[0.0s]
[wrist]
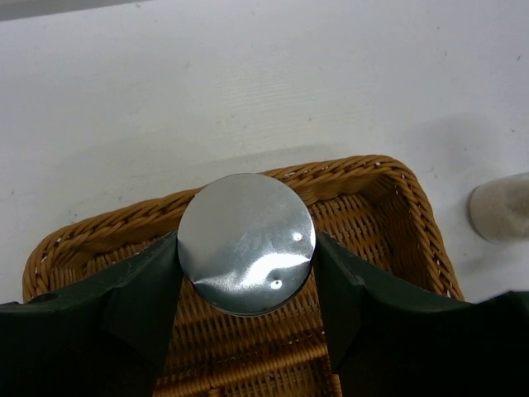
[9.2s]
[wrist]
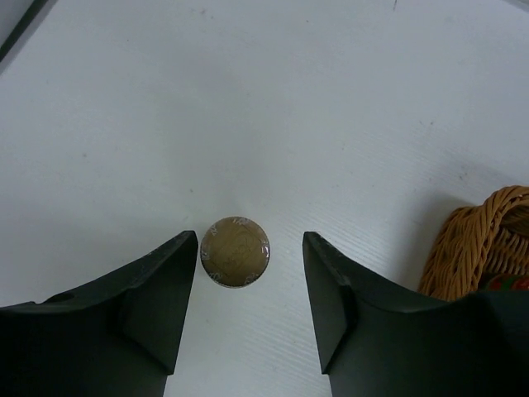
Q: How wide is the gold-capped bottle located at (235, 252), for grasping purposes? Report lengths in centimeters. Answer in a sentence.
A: My estimate is 3cm.
